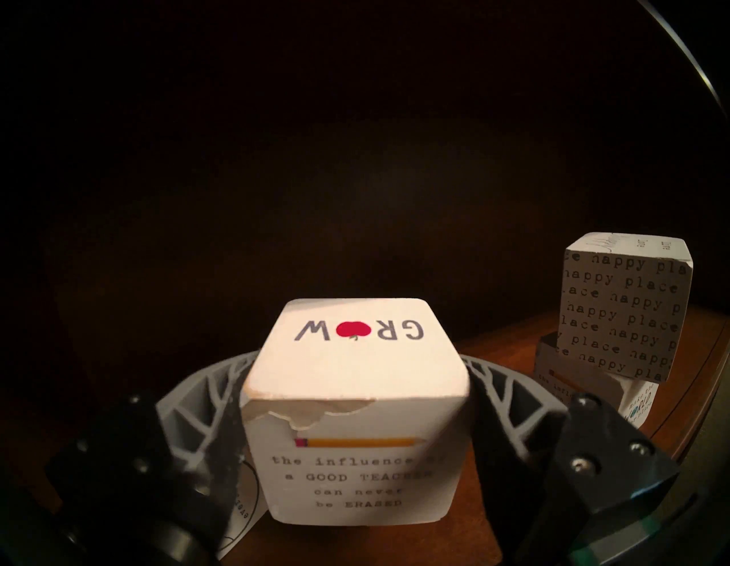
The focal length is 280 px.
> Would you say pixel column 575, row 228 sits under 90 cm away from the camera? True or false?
true
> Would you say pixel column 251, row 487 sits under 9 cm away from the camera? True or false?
false
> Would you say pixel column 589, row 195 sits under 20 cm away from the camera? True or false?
false
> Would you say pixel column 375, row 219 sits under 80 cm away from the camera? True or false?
true
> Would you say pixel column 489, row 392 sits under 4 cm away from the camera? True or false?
false
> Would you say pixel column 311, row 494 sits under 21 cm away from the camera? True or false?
true
